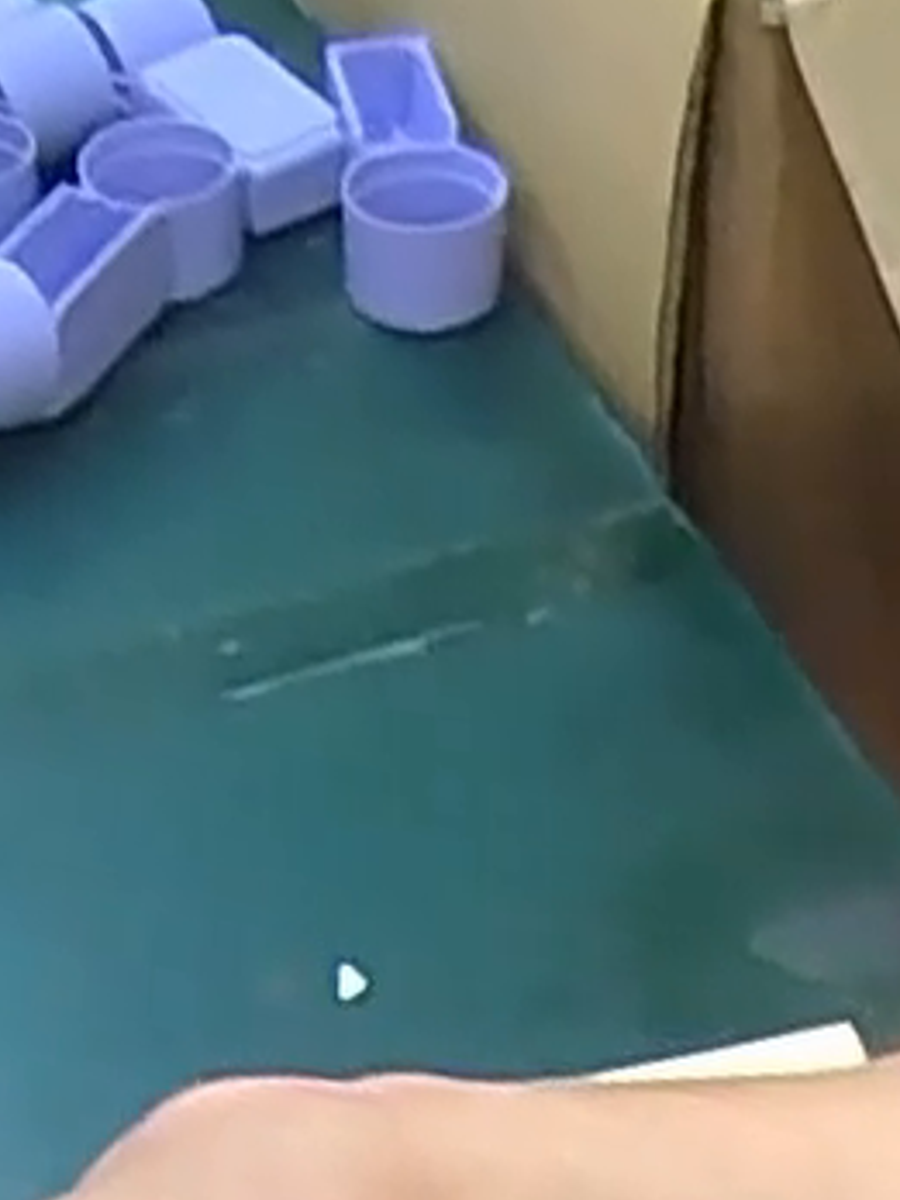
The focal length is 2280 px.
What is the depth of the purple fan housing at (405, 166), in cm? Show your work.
Edges: (409, 33), (435, 335)
Physical size ≈ 7.7 cm
Apparent size = sqrt((435 - 409)^2 + (335 - 33)^2) = 303 px
Depth = focal length * physical size / apparent size = 2280 * 7.7 / 303 = 57.9 cm
